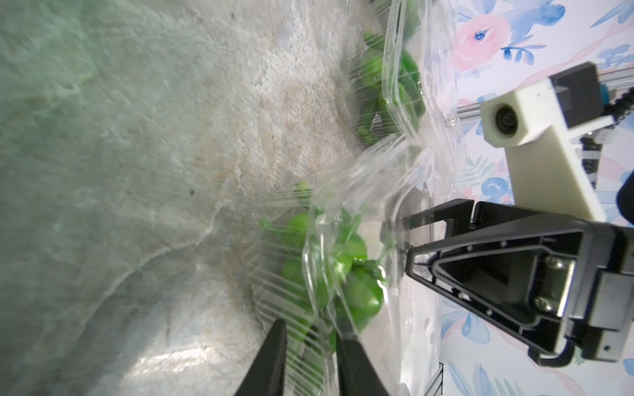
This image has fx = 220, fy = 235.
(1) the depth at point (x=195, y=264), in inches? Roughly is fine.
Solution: 4 in
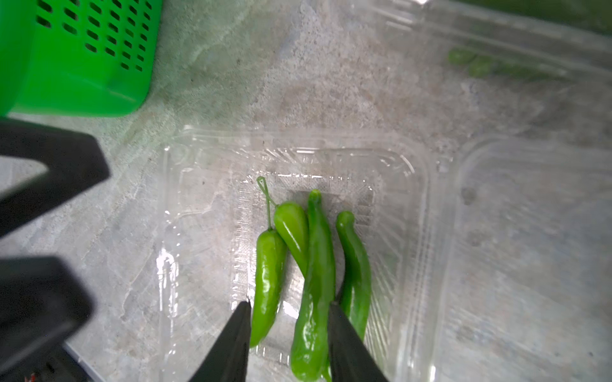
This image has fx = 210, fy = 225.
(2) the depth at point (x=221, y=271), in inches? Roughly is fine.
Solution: 7 in
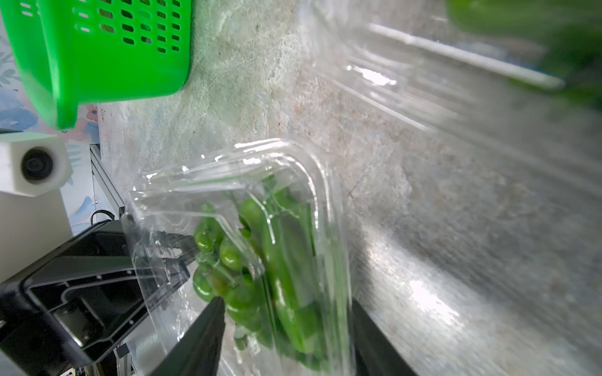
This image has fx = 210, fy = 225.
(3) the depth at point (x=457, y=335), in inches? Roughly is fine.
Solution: 4 in
